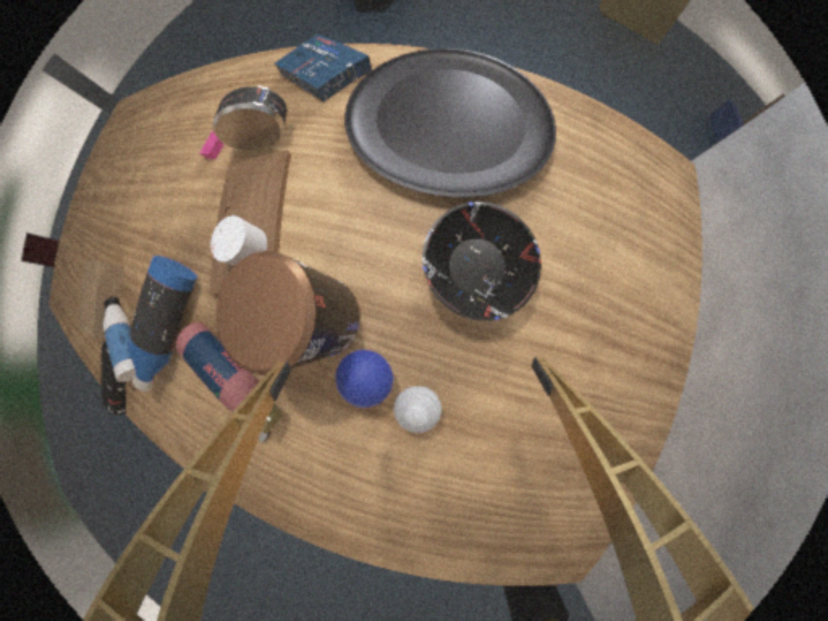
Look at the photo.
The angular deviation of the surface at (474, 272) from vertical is 90 deg.
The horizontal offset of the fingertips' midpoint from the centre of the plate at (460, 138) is 244 millimetres.
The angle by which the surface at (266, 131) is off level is 90 deg.
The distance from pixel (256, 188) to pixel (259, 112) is 84 millimetres.
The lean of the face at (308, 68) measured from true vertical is 90 deg.
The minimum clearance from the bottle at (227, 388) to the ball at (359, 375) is 68 millimetres.
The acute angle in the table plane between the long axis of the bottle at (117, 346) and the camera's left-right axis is 58 deg.
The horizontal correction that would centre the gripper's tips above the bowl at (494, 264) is 82 millimetres.
